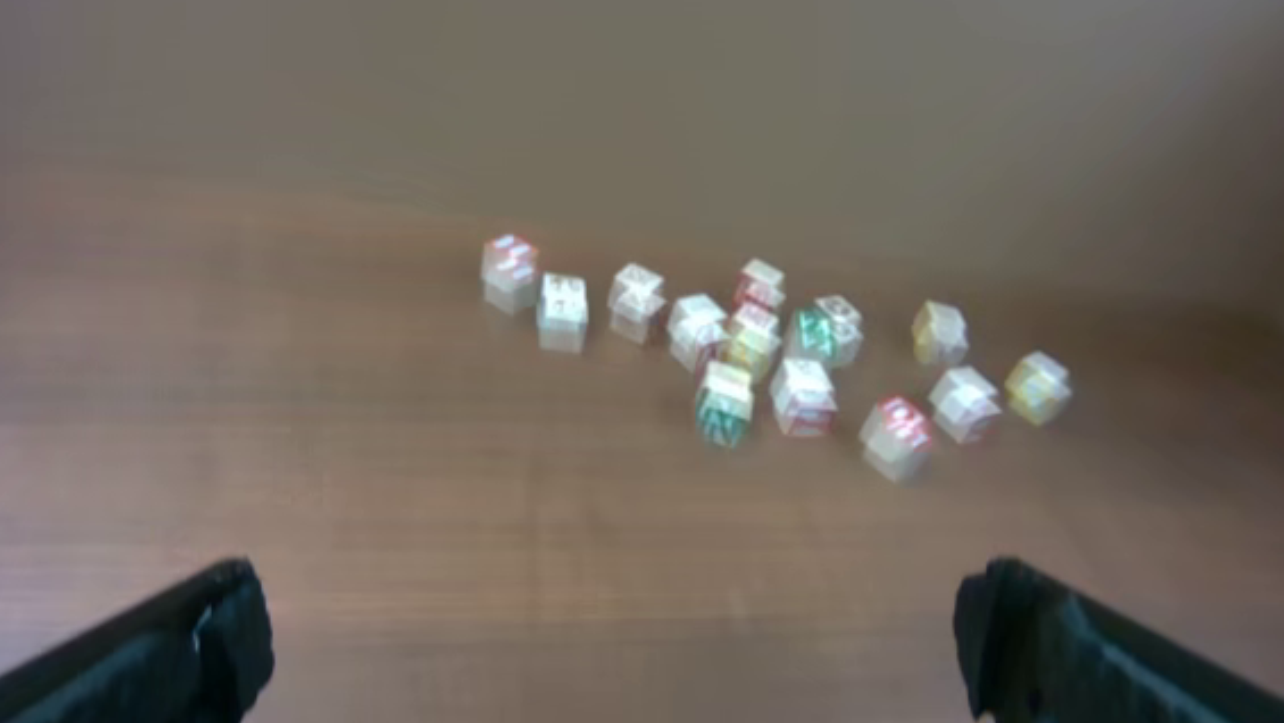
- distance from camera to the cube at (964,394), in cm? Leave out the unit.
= 54.7
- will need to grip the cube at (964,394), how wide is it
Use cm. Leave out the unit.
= 4.6
